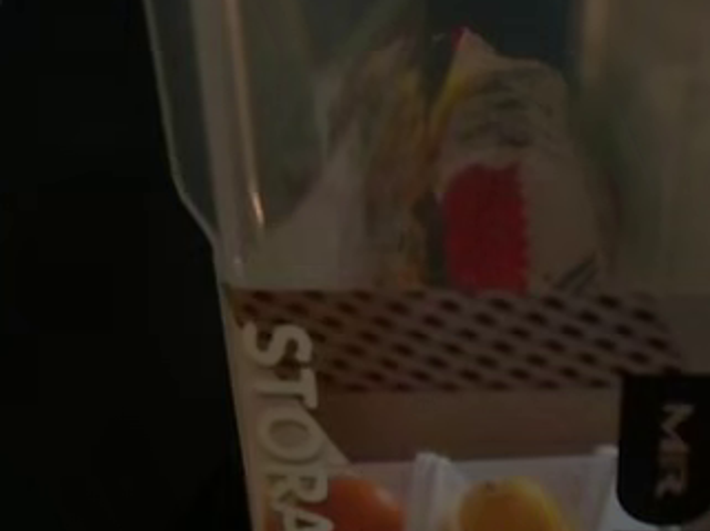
How much distance separates the camera from the spot at (326, 501)? (Unit: mm) Spell it out.
Sixty-two millimetres.
Camera distance of the spot at (343, 341)? (Unit: mm) Spell it out.
Sixty millimetres.
Looking at this photo, what's the depth of the spot at (554, 381)? (Unit: mm) Spell it out.
Fifty-eight millimetres.
How far away does the spot at (357, 483) sit from the point where this was shot? (Unit: mm) Spell it out.
Sixty-one millimetres.
Depth of the spot at (474, 355) from the viewer? (Unit: mm) Spell it out.
Fifty-nine millimetres.
please estimate depth for the spot at (335, 501)
(Unit: mm) Spell it out.
Sixty-two millimetres.
need distance the spot at (474, 355) to the spot at (357, 483)
(Unit: mm) Spell it out.
Twelve millimetres.
If I'm looking through this camera, how far away is the spot at (268, 405)? (Unit: mm) Spell it out.
Sixty-one millimetres.
